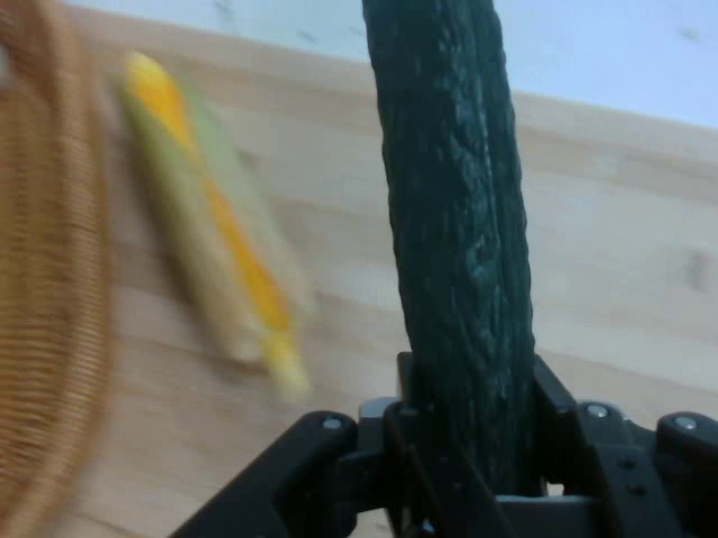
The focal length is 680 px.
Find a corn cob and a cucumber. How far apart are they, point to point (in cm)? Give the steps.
Corn cob: at (248, 283), depth ≈ 31.9 cm
Cucumber: at (450, 151), depth ≈ 14.3 cm
Difference across the image ≈ 7.8 cm
Depth difference = 31.9 - 14.3 = 17.6 cm
Straight-line distance = √(difference across the image² + depth difference²) = √(7.8² + 17.6²) = 19.3 cm
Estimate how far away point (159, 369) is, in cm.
36.1
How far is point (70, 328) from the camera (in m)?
0.360
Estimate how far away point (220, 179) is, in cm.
33.7
